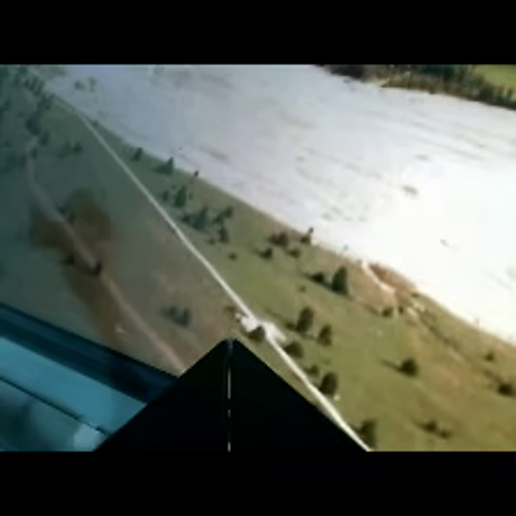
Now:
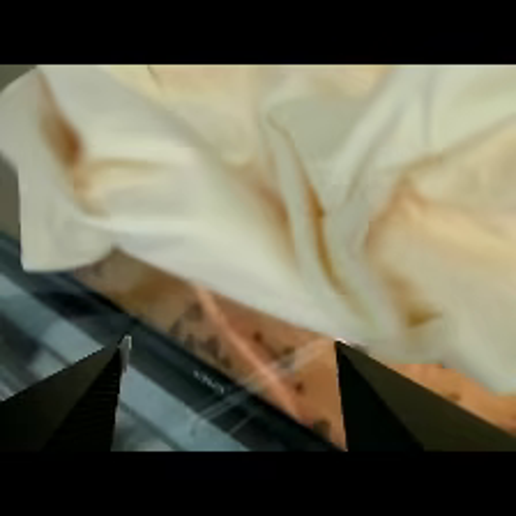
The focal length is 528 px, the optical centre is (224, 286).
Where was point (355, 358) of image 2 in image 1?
on the gripper
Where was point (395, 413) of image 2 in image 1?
on the gripper
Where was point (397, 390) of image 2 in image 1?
on the gripper
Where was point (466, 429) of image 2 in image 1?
on the gripper
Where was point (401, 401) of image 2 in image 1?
on the gripper
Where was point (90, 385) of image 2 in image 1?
on the gripper
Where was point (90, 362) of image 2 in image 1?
on the gripper
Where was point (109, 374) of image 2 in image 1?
on the gripper
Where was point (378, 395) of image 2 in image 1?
on the gripper
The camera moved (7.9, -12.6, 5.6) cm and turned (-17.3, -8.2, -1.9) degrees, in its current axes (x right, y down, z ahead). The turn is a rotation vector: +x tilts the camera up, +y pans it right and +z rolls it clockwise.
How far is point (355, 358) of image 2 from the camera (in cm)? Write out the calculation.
Match in image 1: it moves with the camera, so can't triangulate
Depth ~ 15.2 cm
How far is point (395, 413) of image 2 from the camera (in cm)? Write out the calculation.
Match in image 1: it moves with the camera, so can't triangulate
Depth ~ 12.3 cm
